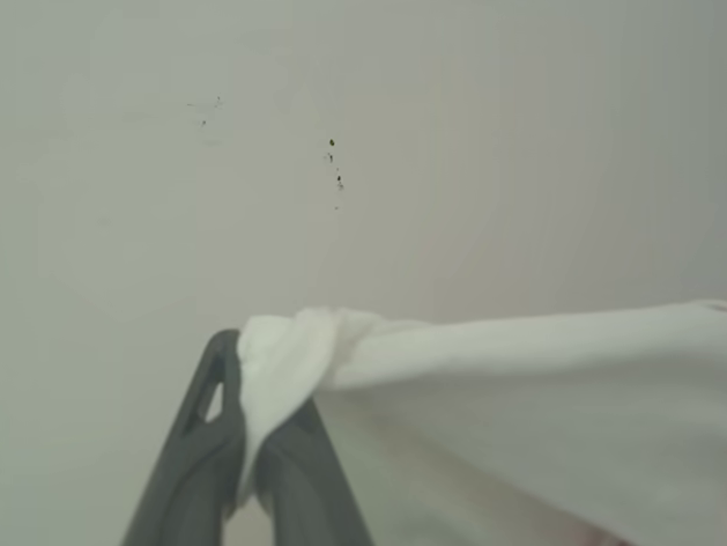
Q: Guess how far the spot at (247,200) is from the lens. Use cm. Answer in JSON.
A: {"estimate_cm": 39.7}
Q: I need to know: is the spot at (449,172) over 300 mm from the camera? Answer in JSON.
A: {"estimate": true}
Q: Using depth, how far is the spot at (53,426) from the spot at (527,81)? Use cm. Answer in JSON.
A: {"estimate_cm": 43.1}
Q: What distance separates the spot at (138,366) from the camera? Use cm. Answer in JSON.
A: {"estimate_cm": 35.9}
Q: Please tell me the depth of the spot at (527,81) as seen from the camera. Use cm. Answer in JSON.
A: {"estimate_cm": 47.1}
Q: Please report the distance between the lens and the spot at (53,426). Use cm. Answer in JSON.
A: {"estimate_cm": 34.1}
